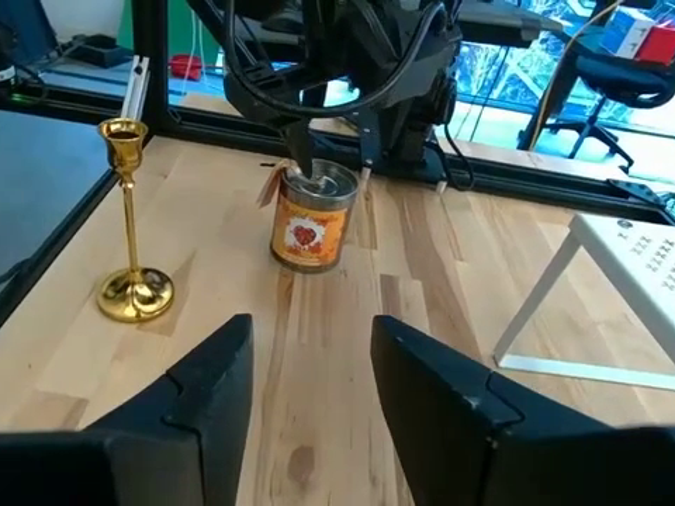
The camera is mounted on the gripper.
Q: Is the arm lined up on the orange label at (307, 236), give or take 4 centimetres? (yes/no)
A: No
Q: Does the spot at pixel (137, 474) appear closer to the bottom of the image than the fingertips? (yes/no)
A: Yes
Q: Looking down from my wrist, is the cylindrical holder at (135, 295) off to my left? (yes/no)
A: Yes
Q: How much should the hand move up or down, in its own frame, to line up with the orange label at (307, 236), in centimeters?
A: Down: 8.4 centimetres
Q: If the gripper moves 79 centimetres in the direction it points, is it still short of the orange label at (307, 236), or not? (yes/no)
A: No
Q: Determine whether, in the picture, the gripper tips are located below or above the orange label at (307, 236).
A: Below
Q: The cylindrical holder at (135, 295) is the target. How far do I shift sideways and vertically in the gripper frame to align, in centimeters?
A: Left: 13.4 centimetres and down: 11.8 centimetres
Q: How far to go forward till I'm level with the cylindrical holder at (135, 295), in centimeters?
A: 26.0 centimetres
